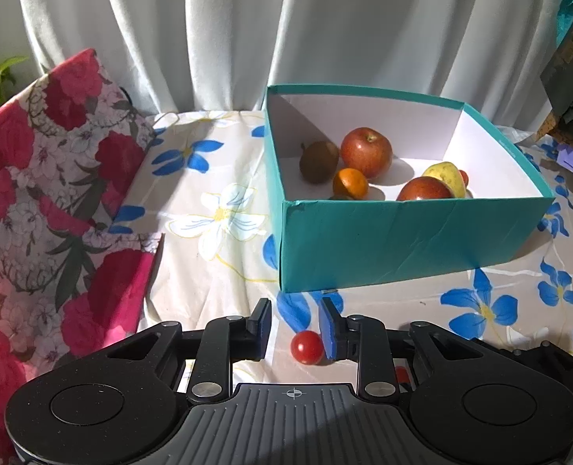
What distance is the point at (315, 94) from the camera at (inches)? A rough figure will do. Leave out the unit.
Answer:
13
Estimate the distance between the camera and the point at (510, 130). Answer in inches. A rough figure will do. Leave out the unit.
Answer:
20
Depth estimate for the point at (319, 41), please. Answer in inches. A rough figure will do. Leave out the unit.
Answer:
16
In this picture, how far from the camera is the point at (520, 93) (inches)? A rough figure will do. Leave out the unit.
Answer:
17
How far off is the point at (510, 130) from the point at (419, 65) (inches)? A rough figure will do. Leave out the unit.
Answer:
12
